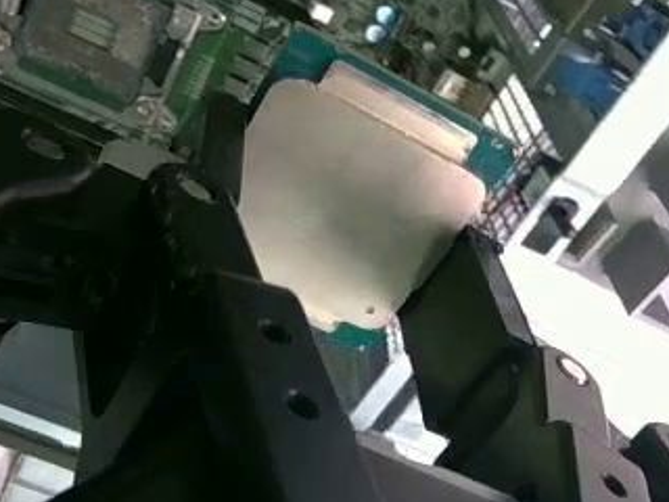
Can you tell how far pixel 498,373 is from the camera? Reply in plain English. Pixel 498,373 is at a depth of 12.4 cm.
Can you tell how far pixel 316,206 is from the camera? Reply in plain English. Pixel 316,206 is at a depth of 14.1 cm.
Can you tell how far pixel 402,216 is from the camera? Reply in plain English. Pixel 402,216 is at a depth of 14.5 cm.
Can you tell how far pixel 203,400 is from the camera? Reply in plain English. Pixel 203,400 is at a depth of 8.0 cm.
